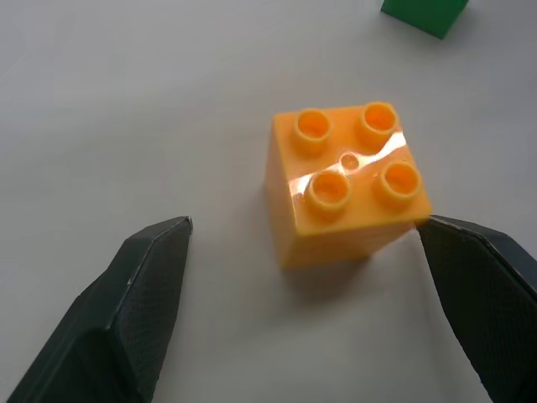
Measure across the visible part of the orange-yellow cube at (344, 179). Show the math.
Real size ≈ 4.2 cm
Edges: (334, 108), (357, 258)
Apparent size = √((357 − 334)² + (258 − 108)²) = 152 px
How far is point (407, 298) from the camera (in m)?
0.096
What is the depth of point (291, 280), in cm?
9.7
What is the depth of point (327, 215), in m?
0.074
